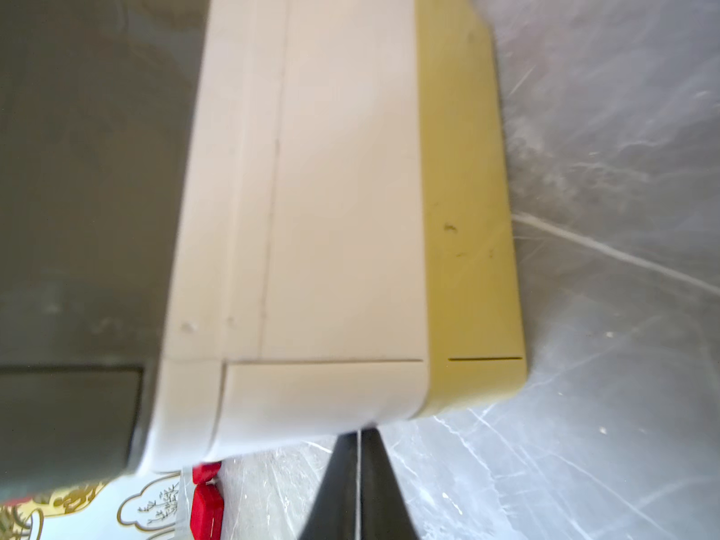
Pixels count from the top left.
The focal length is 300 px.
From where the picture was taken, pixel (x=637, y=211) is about 123 millimetres away.
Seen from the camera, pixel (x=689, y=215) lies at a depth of 112 millimetres.
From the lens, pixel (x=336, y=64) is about 90 millimetres away.
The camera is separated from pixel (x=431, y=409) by 103 millimetres.
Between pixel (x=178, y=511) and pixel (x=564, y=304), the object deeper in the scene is pixel (x=178, y=511).
